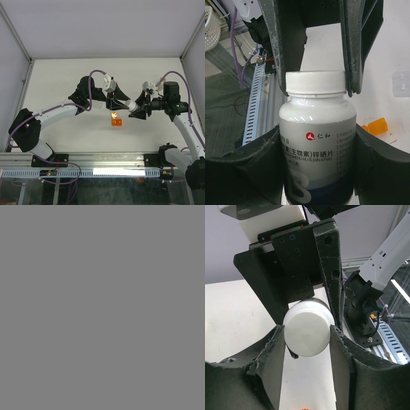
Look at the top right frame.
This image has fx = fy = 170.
Give me the difference in range between pixel 210,94 and pixel 360,141, the first being farther.
Just about 50.5 cm.
Tell me the distance from the viewpoint to the metal rail near 253,110.
It's 49.0 cm away.
Estimate how far from the lens pixel 279,29 is.
Depth: 10.6 cm.
Give me the range from the camera to pixel 363,124.
35.7 cm from the camera.
Camera-to-pixel 303,161 range?
Looks like 9.3 cm.
